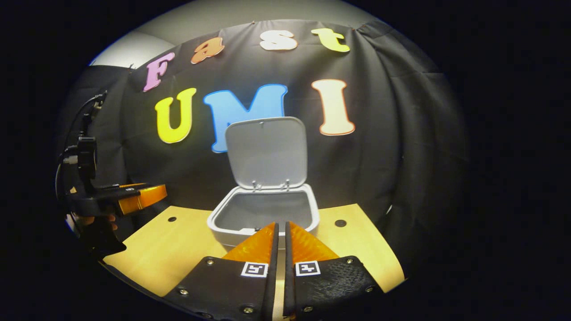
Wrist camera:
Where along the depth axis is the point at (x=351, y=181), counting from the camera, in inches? roughly 25.1 in
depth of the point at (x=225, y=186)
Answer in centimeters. roughly 62.1 cm
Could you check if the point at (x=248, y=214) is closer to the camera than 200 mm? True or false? false
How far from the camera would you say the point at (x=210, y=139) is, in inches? roughly 21.7 in
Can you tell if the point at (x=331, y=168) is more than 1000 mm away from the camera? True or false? false
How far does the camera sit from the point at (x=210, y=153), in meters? roughly 0.570 m
